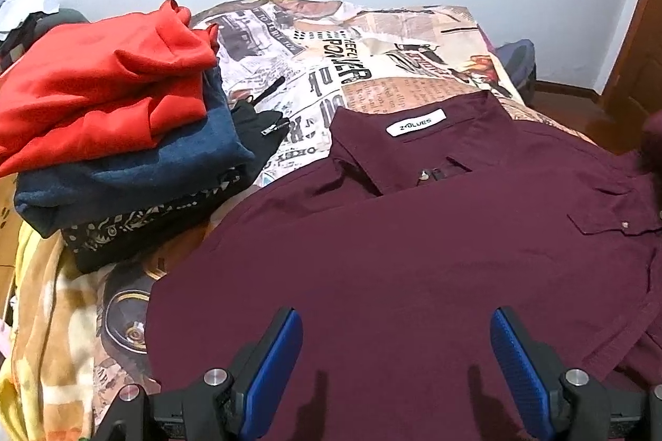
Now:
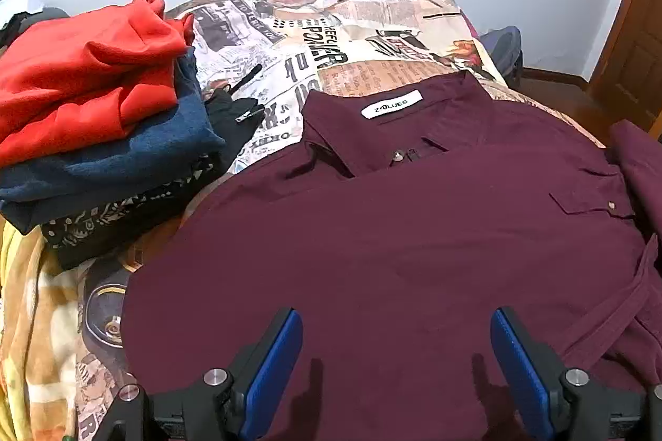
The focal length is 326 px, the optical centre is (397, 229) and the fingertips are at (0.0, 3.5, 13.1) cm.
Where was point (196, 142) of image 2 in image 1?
[226, 155]
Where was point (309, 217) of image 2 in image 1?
[340, 234]
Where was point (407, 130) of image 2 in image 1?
[432, 149]
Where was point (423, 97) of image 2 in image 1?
[447, 117]
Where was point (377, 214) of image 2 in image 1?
[405, 232]
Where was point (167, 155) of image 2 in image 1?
[197, 167]
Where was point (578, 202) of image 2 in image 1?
[594, 223]
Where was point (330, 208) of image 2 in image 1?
[359, 225]
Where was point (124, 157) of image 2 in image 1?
[153, 167]
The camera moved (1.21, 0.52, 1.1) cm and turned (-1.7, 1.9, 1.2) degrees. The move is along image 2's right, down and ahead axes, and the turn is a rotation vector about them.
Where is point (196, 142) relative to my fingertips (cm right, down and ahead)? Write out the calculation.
Same point in image 1: (226, 155)
Lens distortion: too large to triangulate
Estimated depth ≈ 22.9 cm
Right of the camera ≈ -17.0 cm
Down from the camera ≈ -7.3 cm
Offset = (right, down, depth) − fingertips = (-17.0, -7.3, 22.9) − (0.0, 3.5, 13.1) = (-17.0, -10.8, 9.8) cm
Between the fingers? no
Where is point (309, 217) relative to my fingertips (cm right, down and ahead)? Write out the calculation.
Same point in image 1: (340, 234)
Lens distortion: small
Corrected for the turn = (340, 234) rotated by (1.7, -1.9, -1.2) degrees = (329, 226)
Disparity in x = 329 − 309 = 20 px
Pixels from centre = 329 − 397 = -68 px
Depth = (focal length × move right − pixels from centre × move ahead) / disparity = (326 × 1.21 − (-68) × 1.1) / 20 = (394.46 − (-74.8)) / 20 = 469.26 / 20 = 23.5 cm
Right of the camera ≈ -6.5 cm
Down from the camera ≈ -0.8 cm
Offset = (right, down, depth) − fingertips = (-6.5, -0.8, 23.5) − (0.0, 3.5, 13.1) = (-6.5, -4.3, 10.4) cm
Between the fingers? no
